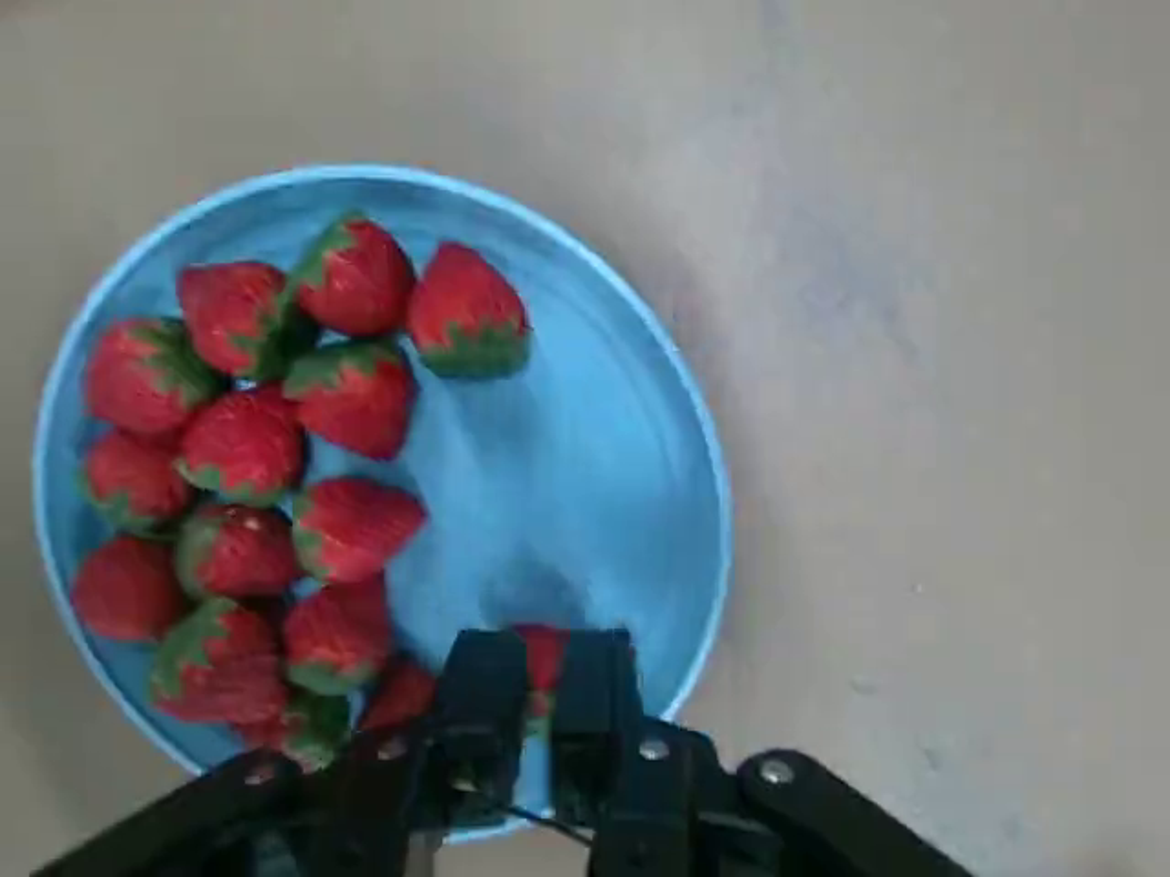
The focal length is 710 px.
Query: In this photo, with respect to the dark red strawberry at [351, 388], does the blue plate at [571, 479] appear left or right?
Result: Right
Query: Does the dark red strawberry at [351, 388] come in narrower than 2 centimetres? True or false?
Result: False
